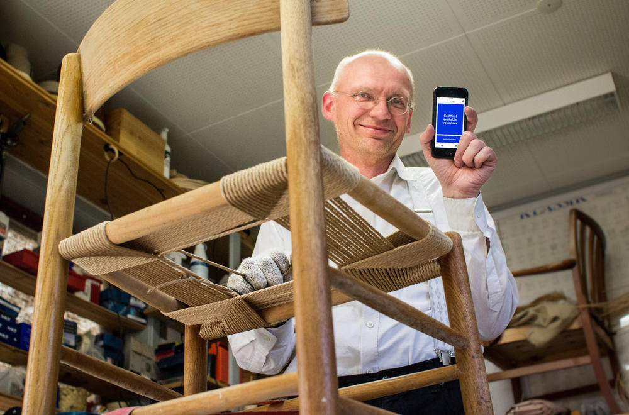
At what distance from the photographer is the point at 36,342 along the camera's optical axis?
76 centimetres

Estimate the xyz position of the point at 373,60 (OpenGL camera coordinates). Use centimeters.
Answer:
(14, 36, -154)

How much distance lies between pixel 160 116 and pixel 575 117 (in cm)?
220

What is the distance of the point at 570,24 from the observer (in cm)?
293

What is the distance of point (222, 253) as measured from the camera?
362 cm

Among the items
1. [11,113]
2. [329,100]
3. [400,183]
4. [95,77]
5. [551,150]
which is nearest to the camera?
[95,77]

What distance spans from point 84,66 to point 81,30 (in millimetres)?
2017

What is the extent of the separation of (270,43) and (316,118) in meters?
2.33

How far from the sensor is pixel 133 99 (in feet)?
10.2

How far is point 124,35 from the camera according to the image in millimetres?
844

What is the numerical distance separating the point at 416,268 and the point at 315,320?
355 millimetres

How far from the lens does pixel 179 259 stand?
3182 mm

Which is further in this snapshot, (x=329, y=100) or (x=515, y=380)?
(x=515, y=380)

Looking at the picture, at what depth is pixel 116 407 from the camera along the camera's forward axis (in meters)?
3.04

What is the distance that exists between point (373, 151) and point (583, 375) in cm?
298

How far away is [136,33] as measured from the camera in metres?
0.83

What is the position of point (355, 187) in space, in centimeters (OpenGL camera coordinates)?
(4, 2, -66)

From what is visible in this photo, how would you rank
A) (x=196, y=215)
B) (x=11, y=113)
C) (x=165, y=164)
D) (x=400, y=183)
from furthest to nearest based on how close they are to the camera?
(x=165, y=164) → (x=11, y=113) → (x=400, y=183) → (x=196, y=215)

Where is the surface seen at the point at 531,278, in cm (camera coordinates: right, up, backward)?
(144, -47, -421)

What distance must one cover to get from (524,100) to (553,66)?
0.24 meters

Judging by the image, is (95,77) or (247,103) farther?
(247,103)

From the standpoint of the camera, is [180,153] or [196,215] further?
[180,153]

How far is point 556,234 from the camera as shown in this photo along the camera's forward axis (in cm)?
420
